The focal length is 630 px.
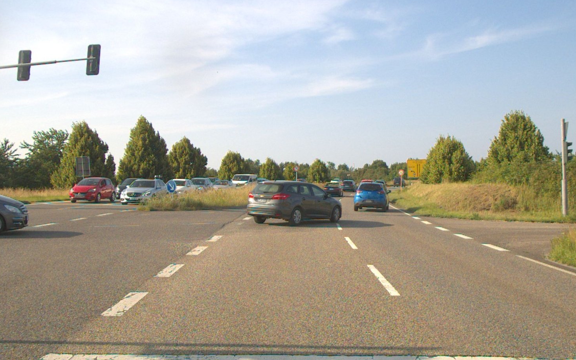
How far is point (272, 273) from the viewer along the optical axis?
10.7m

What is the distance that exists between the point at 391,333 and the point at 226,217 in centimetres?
1982

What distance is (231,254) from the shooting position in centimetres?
1328

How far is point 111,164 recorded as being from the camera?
7016cm

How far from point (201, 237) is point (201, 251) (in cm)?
327

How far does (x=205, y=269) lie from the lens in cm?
1100

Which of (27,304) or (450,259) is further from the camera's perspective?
(450,259)

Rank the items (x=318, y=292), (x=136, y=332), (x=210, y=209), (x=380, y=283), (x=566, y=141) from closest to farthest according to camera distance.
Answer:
(x=136, y=332) → (x=318, y=292) → (x=380, y=283) → (x=566, y=141) → (x=210, y=209)

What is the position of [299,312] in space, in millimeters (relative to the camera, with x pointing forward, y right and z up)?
(7503, 137, -1493)

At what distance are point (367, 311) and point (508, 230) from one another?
1509cm

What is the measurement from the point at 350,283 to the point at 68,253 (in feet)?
21.2

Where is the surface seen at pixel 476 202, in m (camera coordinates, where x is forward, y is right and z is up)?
(33.53, 10.01, -1.14)

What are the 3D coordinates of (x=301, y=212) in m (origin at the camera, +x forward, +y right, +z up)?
(22.16, 0.48, -1.09)

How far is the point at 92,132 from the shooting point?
7056 cm

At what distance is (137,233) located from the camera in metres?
18.0

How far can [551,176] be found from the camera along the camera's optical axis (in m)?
32.9

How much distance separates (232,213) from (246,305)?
834 inches

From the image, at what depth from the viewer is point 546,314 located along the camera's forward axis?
7549 millimetres

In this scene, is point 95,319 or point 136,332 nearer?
point 136,332

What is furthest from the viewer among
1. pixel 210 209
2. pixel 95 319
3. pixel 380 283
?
pixel 210 209

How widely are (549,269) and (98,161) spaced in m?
62.0

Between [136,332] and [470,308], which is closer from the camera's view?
[136,332]

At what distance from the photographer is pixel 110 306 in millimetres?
7749
